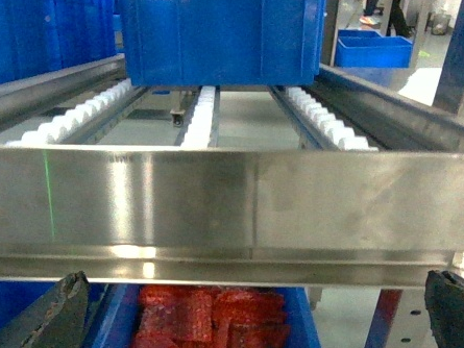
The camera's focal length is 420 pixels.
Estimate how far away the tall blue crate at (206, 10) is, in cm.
66.7
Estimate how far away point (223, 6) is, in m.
0.660
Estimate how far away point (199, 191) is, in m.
0.264
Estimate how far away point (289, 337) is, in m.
0.781
